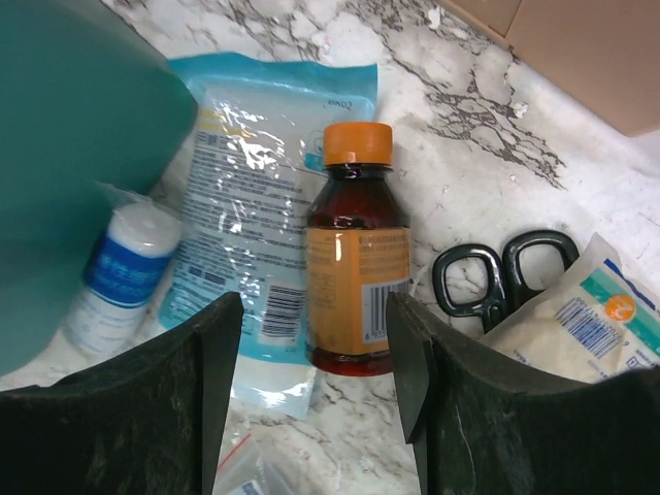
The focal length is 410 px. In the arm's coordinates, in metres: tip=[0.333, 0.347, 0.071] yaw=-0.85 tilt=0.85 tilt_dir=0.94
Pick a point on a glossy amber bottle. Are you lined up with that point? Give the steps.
Glossy amber bottle: at (358, 248)
Going straight down, the gripper lands at: (320, 294)
Offset right in the picture ≈ 0.016 m
Offset up in the picture ≈ 0.018 m
Picture right, in the arm's axes = (cos(yaw), sin(yaw)) = (cos(-0.85), sin(-0.85)) = (0.660, -0.751)
Picture up, in the arm's axes = (-sin(yaw), cos(yaw)) = (0.751, 0.660)
Move = offset right × picture right + offset up × picture up = 0.016 × (0.660, -0.751) + 0.018 × (0.751, 0.660) = (0.024, 0.000) m
Goal = tip + move = (0.333, 0.347) + (0.024, 0.000) = (0.357, 0.347) m
Length of the move = √(0.024² + 0.000²) = 0.024 m
Lined up (within 0.02 m)? 0.024 ≥ 0.02, so no
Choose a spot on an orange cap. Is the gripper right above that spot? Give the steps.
Orange cap: at (349, 141)
Going straight down, the gripper lands at: (320, 294)
Offset right in the picture ≈ 0.012 m
Offset up in the picture ≈ 0.059 m
Picture right, in the arm's axes = (cos(yaw), sin(yaw)) = (cos(-0.85), sin(-0.85)) = (0.660, -0.751)
Picture up, in the arm's axes = (-sin(yaw), cos(yaw)) = (0.751, 0.660)
Move = offset right × picture right + offset up × picture up = 0.012 × (0.660, -0.751) + 0.059 × (0.751, 0.660) = (0.052, 0.030) m
Goal = tip + move = (0.333, 0.347) + (0.052, 0.030) = (0.385, 0.377) m
Length of the move = √(0.052² + 0.030²) = 0.060 m
Lined up (within 0.02 m)? 0.060 ≥ 0.02, so no
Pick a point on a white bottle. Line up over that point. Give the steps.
White bottle: at (129, 260)
Going straight down, the gripper lands at: (320, 294)
Offset right in the picture ≈ -0.085 m
Offset up in the picture ≈ 0.012 m
Picture right, in the arm's axes = (cos(yaw), sin(yaw)) = (cos(-0.85), sin(-0.85)) = (0.660, -0.751)
Picture up, in the arm's axes = (-sin(yaw), cos(yaw)) = (0.751, 0.660)
Move = offset right × picture right + offset up × picture up = -0.085 × (0.660, -0.751) + 0.012 × (0.751, 0.660) = (-0.047, 0.072) m
Goal = tip + move = (0.333, 0.347) + (-0.047, 0.072) = (0.286, 0.419) m
Length of the move = √((-0.047)² + 0.072²) = 0.086 m
Lined up already (within 0.02 m)? 0.086 ≥ 0.02, so no
